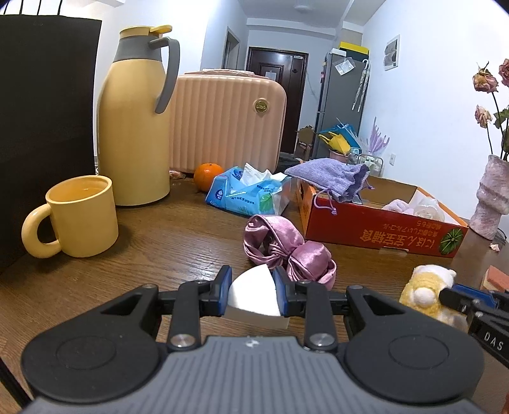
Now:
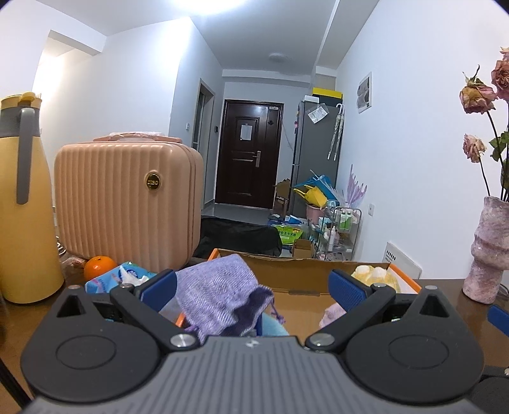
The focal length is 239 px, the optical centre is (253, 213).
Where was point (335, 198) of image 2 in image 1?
[359, 146]
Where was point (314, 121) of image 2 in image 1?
[341, 73]
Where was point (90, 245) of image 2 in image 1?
[190, 157]
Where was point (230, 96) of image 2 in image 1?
[255, 43]
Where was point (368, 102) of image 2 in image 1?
[395, 61]
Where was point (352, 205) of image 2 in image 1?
[374, 154]
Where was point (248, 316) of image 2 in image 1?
[359, 180]
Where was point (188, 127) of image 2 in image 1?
hidden
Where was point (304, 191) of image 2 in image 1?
[329, 137]
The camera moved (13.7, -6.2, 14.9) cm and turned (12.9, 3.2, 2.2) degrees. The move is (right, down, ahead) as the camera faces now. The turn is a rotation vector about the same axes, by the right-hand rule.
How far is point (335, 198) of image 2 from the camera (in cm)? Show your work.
Same point in image 1: (359, 146)
Lens distortion: too large to triangulate
Depth ≈ 223.2 cm
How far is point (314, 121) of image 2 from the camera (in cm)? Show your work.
Same point in image 1: (341, 73)
Lens distortion: too large to triangulate
Depth ≈ 271.0 cm
